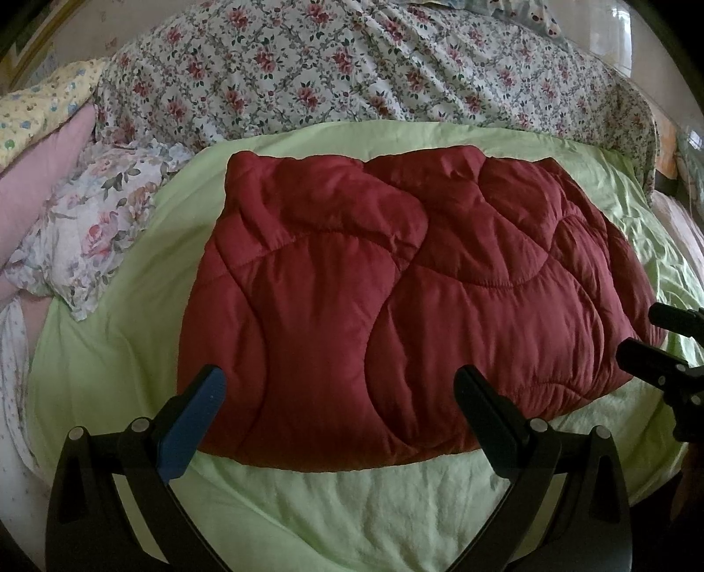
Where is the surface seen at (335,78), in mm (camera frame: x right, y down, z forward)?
(-7, -395, 402)

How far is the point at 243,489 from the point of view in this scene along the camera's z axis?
17.7 cm

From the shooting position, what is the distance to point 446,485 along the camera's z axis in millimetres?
168

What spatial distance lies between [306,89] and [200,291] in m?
0.45

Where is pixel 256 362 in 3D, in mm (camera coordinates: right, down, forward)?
(-52, 46, 160)

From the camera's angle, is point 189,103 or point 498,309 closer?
point 498,309

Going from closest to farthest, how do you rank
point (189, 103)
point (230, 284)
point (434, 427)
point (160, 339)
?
point (434, 427)
point (230, 284)
point (160, 339)
point (189, 103)

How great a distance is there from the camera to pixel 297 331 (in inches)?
6.48

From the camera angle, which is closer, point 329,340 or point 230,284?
point 329,340

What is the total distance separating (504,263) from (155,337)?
36.2 centimetres

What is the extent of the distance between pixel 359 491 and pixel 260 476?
8.4 cm

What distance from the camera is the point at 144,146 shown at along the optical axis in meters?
0.43

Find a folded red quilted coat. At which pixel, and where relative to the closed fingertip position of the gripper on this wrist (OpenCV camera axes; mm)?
[396,298], offset (37, -28, 43)

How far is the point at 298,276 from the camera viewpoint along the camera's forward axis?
186 millimetres

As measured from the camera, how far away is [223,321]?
0.572 ft

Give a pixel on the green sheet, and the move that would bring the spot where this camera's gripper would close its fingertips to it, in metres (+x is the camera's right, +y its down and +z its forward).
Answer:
(132, 361), offset (-0.248, 0.053, 0.117)

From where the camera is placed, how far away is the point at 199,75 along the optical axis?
1.169ft

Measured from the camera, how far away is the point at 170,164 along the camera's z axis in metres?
0.46

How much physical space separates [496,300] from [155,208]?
543 millimetres
